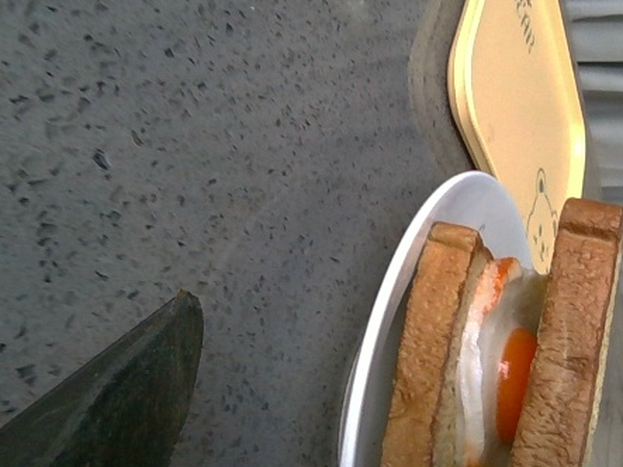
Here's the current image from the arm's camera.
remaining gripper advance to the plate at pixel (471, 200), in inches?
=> 4.3 inches
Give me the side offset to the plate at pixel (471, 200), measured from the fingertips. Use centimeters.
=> right 2.9 centimeters
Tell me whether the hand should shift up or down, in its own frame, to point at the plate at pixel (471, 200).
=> down
